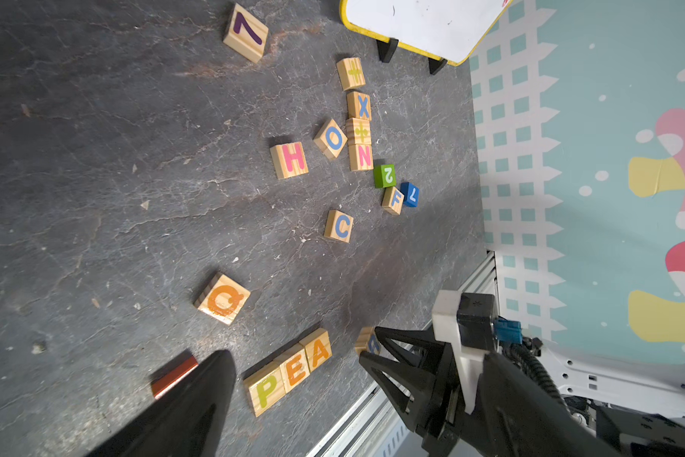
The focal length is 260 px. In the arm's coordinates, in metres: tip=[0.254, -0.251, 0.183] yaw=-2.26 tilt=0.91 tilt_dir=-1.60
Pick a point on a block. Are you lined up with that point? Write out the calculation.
Block: at (247, 34)
Spot straight below the gripper: (218, 295)
Gap right in the picture ≈ 0.019 m
Gap up in the picture ≈ 0.208 m
Picture right, in the arm's axes = (cos(yaw), sin(yaw)) = (cos(-2.26), sin(-2.26)) = (-0.636, -0.772)
Picture up, in the arm's axes = (-sin(yaw), cos(yaw)) = (0.772, -0.636)
Move = gap right * picture right + gap up * picture up = 0.019 * (-0.636, -0.772) + 0.208 * (0.772, -0.636) = (0.148, -0.147) m
Target = tip + move = (0.254, -0.251) + (0.148, -0.147) = (0.402, -0.398) m
Distance to move = sqrt(0.148^2 + (-0.147)^2) = 0.209 m
Lined up (within 0.02 m)? 0.209 >= 0.02, so no
